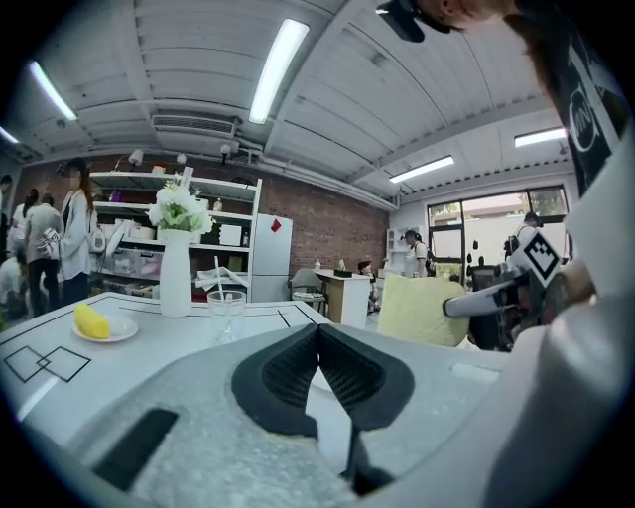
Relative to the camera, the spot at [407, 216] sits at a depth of 4.0 m.
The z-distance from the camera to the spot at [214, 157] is 2.0 m.
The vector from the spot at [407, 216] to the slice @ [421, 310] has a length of 4.7 m.
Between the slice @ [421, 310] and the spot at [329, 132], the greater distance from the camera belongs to the spot at [329, 132].
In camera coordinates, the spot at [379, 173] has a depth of 3.0 m.
